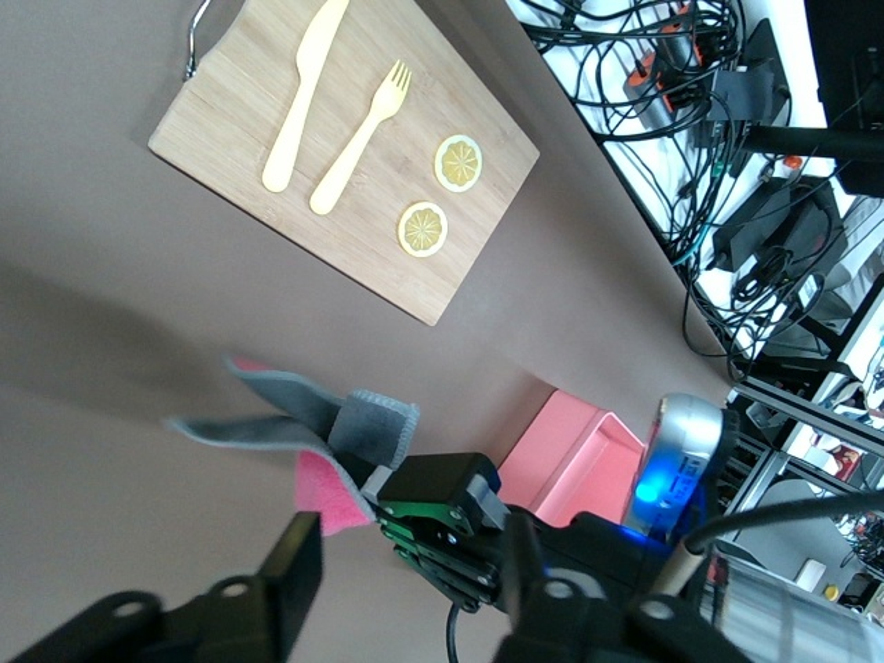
Locate any board and estimate the distance from the camera (centimetres). If something is missing from the image, reply "not visible".
(235, 140), 43.6cm

